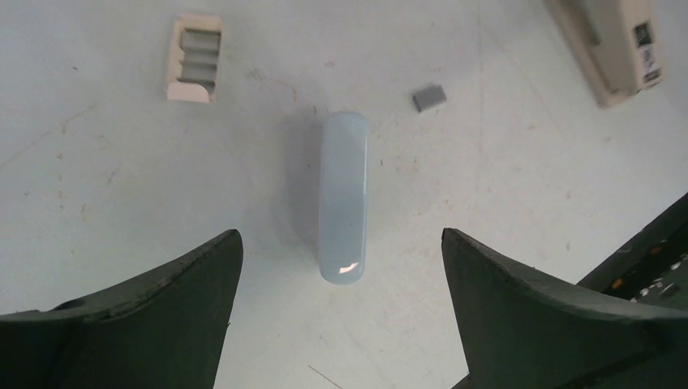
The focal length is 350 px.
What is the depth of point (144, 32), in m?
0.25
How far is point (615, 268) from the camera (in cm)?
27.0
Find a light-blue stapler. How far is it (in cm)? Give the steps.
Pixel: (344, 195)
Endpoints: (341, 284), (344, 112)
Span in pixels = sqrt((344 - 341)**2 + (284 - 112)**2) = 172 px
Physical span ~ 10.3 cm
Distance = focal length * physical span / span in pixels = 350 * 10.3 / 172 = 21.0 cm
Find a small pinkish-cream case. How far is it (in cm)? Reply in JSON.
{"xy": [195, 59], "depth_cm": 25.2}
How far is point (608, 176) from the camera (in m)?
0.27
